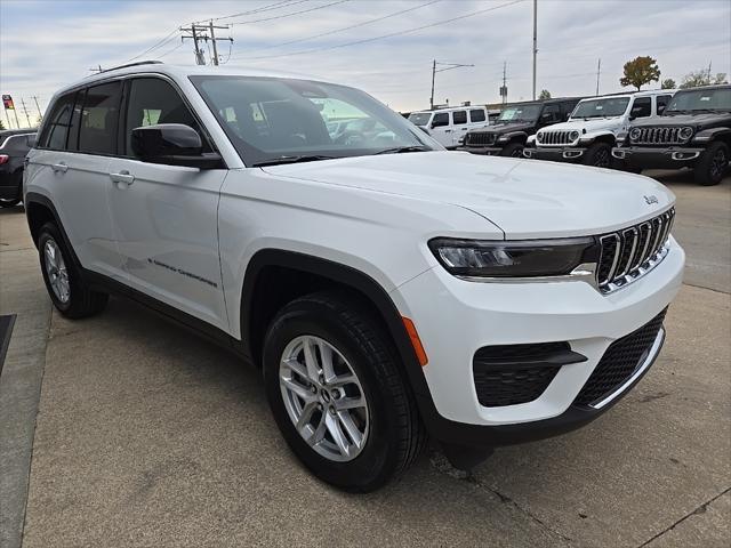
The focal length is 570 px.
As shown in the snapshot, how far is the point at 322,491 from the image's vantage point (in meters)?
2.44

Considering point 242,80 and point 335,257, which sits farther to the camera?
point 242,80

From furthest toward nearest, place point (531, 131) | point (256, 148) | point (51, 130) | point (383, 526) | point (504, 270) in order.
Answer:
point (531, 131) > point (51, 130) > point (256, 148) > point (383, 526) > point (504, 270)

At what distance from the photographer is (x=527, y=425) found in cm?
192

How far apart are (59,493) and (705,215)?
9.53 metres

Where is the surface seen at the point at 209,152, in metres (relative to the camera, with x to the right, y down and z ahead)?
(-0.74, -0.58, 2.73)

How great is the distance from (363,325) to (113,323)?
10.4 feet

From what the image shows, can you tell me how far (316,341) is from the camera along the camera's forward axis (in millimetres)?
2303

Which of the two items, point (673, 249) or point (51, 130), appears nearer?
point (673, 249)

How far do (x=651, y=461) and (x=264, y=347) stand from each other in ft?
6.02

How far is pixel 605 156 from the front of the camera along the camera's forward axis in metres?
14.0

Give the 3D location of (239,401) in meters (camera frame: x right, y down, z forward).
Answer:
(-0.71, 0.72, 3.23)

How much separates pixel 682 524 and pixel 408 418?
3.85 feet

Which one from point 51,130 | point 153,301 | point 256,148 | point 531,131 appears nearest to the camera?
point 256,148

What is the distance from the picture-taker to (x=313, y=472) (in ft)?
8.20

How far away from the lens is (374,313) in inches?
85.0

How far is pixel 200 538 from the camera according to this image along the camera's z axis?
219 centimetres

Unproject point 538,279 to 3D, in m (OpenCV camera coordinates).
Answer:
(0.57, 0.02, 1.88)

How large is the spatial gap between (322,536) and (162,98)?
238 centimetres

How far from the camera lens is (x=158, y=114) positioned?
321 centimetres

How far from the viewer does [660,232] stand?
2.47m

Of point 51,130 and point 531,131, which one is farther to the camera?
point 531,131

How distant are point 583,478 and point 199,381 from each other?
220 cm
